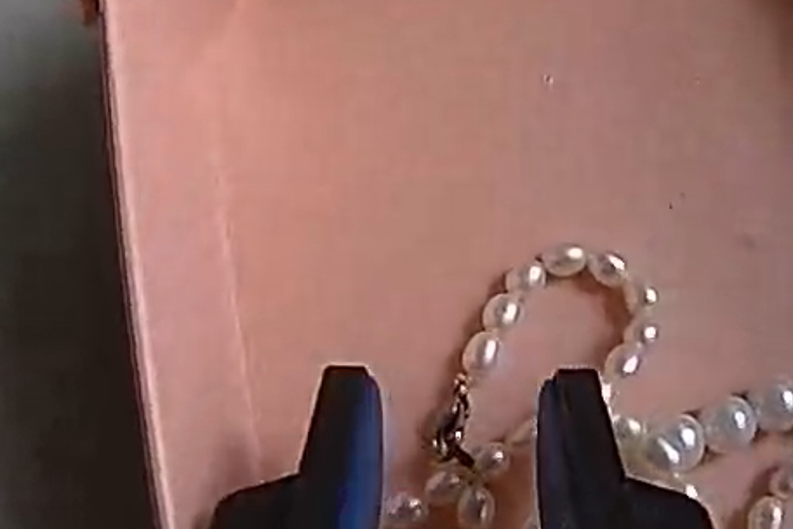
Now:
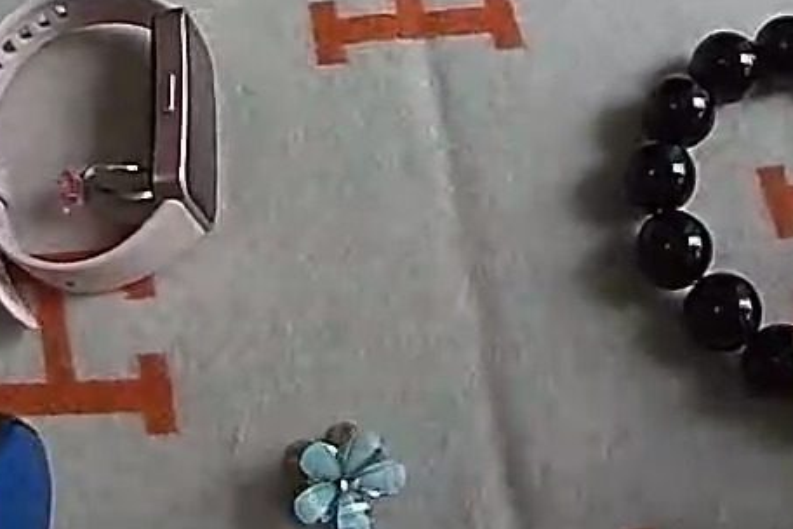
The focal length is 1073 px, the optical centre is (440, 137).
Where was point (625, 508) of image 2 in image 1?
out of view
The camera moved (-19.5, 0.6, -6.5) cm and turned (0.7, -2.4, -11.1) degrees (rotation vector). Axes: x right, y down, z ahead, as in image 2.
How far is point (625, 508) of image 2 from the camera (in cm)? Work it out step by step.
In image 1: out of view, so can't triangulate
Depth by eye ≈ 19.3 cm
